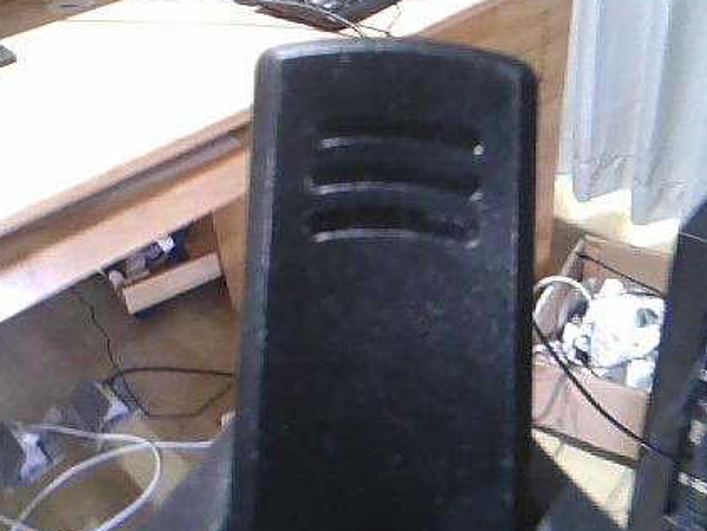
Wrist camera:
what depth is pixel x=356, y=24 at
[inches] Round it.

~39 inches

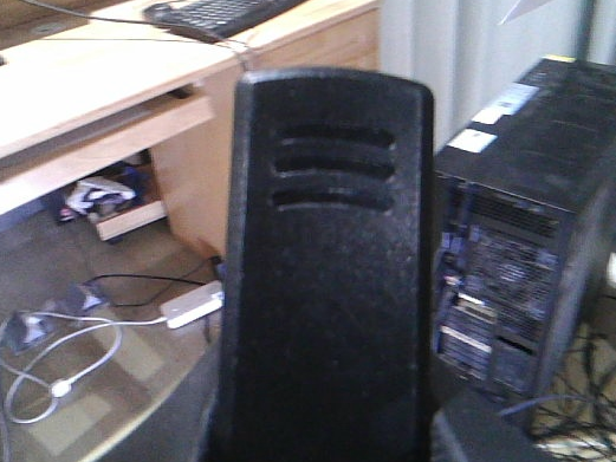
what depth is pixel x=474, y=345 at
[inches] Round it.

~44 inches

